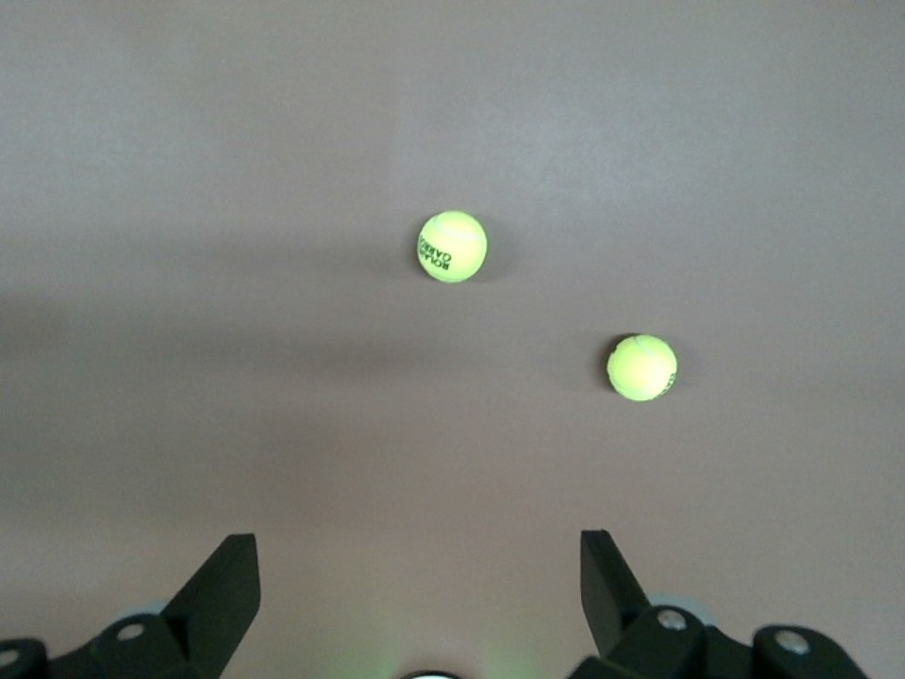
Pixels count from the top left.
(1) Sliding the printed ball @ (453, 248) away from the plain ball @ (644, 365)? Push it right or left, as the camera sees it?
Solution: Left
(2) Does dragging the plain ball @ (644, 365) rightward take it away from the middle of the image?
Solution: Yes
